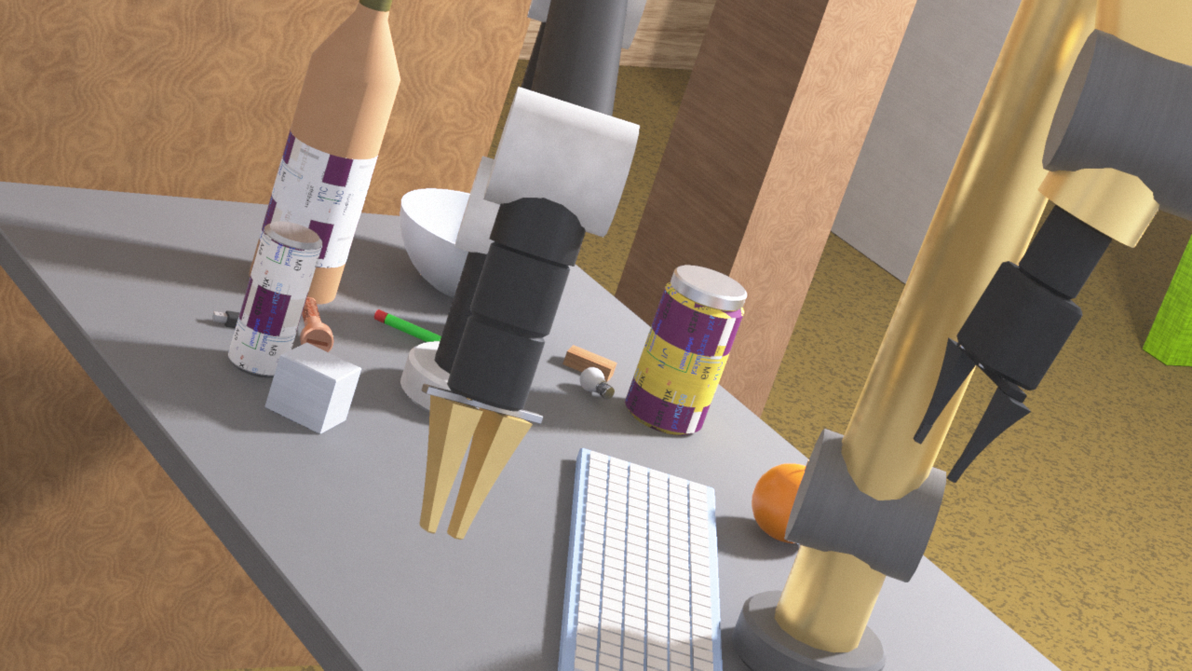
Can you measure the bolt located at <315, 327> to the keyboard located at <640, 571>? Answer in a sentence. The actual distance between the bolt located at <315, 327> and the keyboard located at <640, 571> is close to 0.43 m.
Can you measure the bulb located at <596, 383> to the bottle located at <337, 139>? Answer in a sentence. The actual distance between the bulb located at <596, 383> and the bottle located at <337, 139> is close to 0.35 m.
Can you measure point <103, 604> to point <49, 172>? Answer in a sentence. The actual distance between point <103, 604> and point <49, 172> is close to 0.59 m.
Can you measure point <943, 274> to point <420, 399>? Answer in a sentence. The actual distance between point <943, 274> and point <420, 399> is close to 0.60 m.
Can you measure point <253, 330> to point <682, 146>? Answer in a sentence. The actual distance between point <253, 330> and point <682, 146> is close to 1.78 m.
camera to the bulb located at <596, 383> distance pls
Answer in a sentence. From the lens, the bulb located at <596, 383> is about 2.36 m away.
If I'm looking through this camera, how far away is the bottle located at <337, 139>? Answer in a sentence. The image puts the bottle located at <337, 139> at a depth of 2.29 m.
